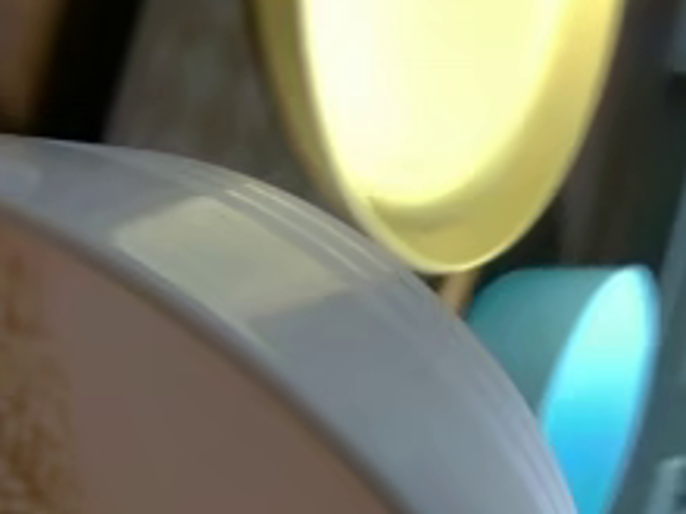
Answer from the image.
**Estimate, in the real 3D scene, the distance from pixel column 300, row 151 to pixel column 285, row 166. [mm]**
6 millimetres.

**What depth would a depth sensor at the camera report for pixel column 578, row 456 in mm?**
399 millimetres.

**What's the range from the camera to pixel column 528, row 300 in mm?**
340 millimetres.

**dist pixel column 578, row 456 to pixel column 528, row 300 in mm?**
95 millimetres.

